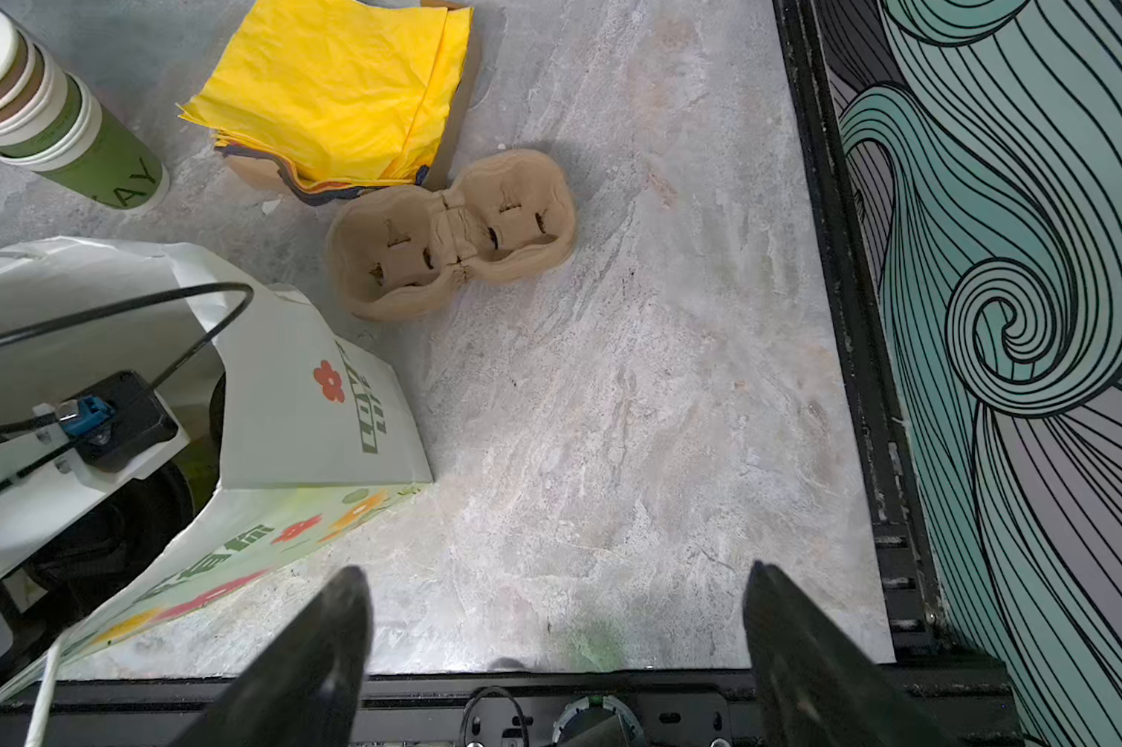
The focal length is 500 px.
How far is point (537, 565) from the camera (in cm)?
42.0
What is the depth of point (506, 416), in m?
0.456
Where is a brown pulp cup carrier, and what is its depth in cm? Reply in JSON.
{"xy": [413, 239], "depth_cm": 47.6}
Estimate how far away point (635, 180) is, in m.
0.529
